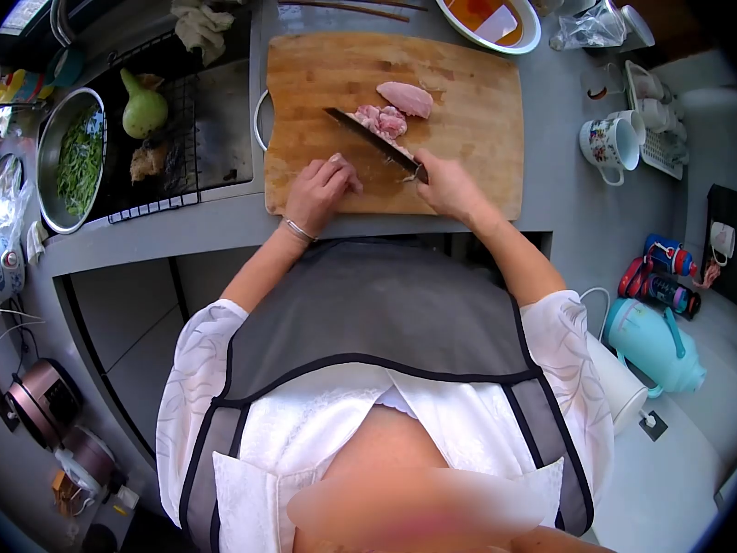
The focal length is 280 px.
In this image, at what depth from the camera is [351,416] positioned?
0.16 m

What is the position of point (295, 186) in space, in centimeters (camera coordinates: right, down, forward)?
(-10.0, -12.4, 36.8)

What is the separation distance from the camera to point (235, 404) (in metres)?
0.18

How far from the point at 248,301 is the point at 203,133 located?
55.3cm

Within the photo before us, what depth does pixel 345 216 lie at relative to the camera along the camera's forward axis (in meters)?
0.46

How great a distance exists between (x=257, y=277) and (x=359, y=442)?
0.25 meters

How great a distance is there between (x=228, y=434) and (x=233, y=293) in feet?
0.70

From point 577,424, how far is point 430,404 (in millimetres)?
135

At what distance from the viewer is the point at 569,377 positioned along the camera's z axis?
19.6cm

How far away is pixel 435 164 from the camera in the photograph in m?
0.34

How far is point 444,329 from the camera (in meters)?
0.21

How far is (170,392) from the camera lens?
0.623ft

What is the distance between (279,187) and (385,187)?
167 mm

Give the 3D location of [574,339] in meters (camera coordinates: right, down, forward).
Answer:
(0.190, 0.057, 0.205)

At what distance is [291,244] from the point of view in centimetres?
37.4

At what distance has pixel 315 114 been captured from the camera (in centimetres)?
38.0

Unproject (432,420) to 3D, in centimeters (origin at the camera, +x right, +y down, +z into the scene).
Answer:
(4.3, 9.3, 16.4)
